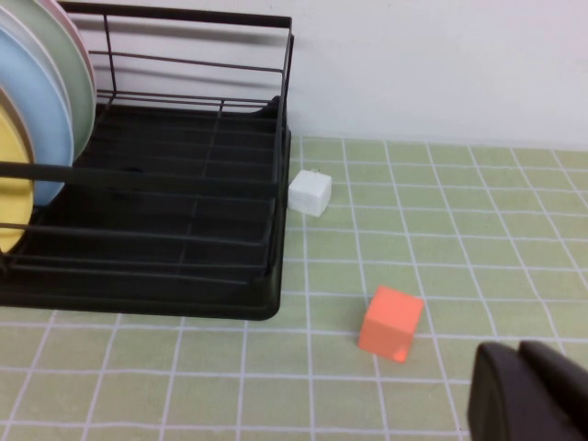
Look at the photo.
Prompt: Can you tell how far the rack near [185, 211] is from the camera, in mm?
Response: 551

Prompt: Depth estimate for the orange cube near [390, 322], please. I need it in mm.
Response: 414

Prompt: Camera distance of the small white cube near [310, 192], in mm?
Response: 562

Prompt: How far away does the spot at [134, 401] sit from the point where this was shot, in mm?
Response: 400

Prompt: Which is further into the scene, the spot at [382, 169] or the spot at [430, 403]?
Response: spot at [382, 169]

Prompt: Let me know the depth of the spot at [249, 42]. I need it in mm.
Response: 660

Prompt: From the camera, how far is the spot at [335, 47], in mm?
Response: 656

